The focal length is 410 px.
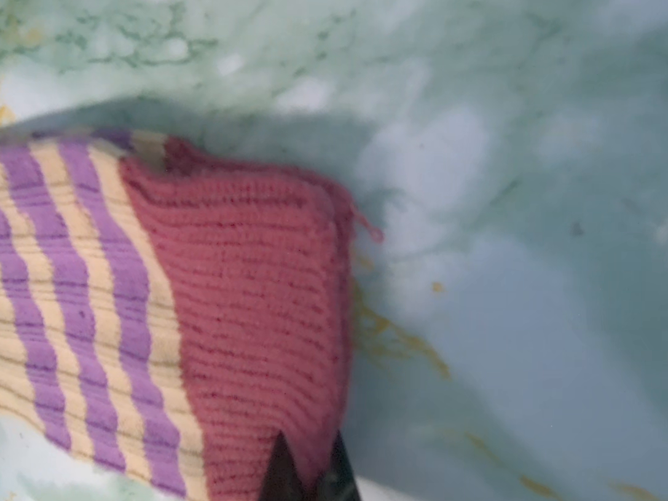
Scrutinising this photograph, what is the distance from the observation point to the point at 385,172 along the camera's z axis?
2.85 inches

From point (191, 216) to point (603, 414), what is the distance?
7.9 cm

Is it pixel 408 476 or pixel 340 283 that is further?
pixel 408 476

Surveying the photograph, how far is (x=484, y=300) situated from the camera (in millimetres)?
76

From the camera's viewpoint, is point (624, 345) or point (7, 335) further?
point (7, 335)

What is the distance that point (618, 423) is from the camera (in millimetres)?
76

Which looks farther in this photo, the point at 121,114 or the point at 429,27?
the point at 121,114

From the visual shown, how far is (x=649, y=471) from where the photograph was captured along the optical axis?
78 mm

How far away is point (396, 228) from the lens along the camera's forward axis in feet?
0.248

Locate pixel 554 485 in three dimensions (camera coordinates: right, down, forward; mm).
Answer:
(41, 41, 85)

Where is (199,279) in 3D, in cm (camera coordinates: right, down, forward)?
(-2.7, 0.5, 8.2)

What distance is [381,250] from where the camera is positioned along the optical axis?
7.8 cm

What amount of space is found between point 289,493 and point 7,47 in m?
0.112

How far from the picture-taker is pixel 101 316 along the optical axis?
99mm

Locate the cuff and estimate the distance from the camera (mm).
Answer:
(252,304), 80 mm

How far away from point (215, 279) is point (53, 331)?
0.062 metres

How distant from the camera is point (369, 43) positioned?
0.065 m

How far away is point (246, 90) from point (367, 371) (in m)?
0.059
